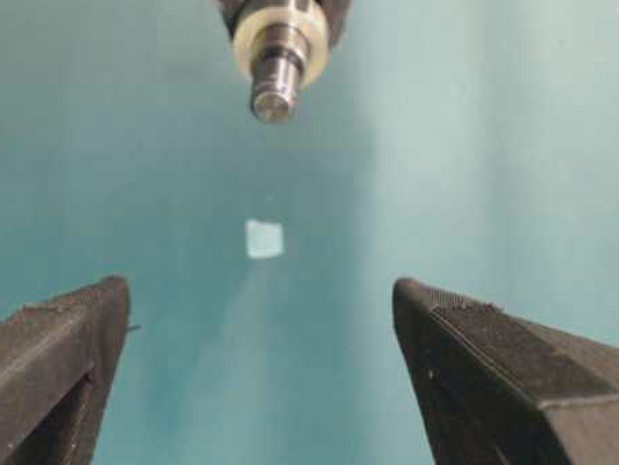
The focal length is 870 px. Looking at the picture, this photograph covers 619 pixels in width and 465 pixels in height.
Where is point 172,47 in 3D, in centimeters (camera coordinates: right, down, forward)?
(-4.5, -6.1, 28.8)

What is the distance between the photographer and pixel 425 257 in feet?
0.867

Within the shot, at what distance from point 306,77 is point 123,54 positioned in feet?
0.367

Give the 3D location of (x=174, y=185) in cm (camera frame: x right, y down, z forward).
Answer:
(-4.2, -1.5, 27.0)

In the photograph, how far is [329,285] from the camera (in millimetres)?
261

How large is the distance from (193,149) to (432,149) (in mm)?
76

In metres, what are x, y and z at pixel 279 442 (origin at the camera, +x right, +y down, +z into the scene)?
(-0.008, 0.058, 0.241)

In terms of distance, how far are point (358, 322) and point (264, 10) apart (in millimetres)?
105

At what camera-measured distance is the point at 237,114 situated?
11.05 inches

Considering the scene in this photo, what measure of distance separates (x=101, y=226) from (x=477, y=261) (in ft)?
0.378

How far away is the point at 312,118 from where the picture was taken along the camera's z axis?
0.923 feet

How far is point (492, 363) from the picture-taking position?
97mm

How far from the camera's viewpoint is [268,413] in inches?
9.61

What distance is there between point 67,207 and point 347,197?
0.285ft

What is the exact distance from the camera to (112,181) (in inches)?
10.65

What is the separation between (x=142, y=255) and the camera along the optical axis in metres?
0.262

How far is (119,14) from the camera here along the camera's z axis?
291 millimetres

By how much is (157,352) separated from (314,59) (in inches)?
4.06
